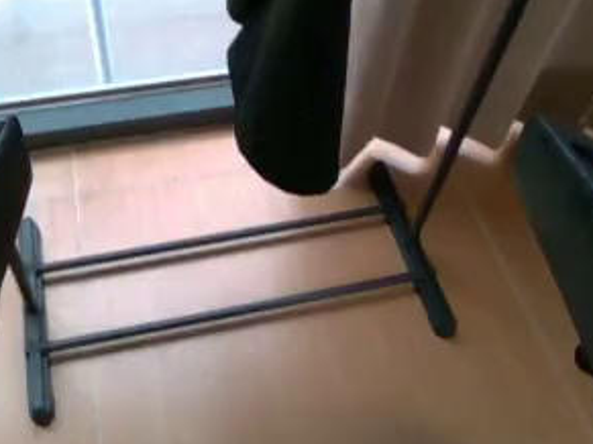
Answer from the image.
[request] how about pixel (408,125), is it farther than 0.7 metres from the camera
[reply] Yes.
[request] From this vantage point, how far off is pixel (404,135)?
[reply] Around 1.43 metres.
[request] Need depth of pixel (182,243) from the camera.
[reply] Around 1.32 metres.
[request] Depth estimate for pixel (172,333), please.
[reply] Around 1.23 metres.
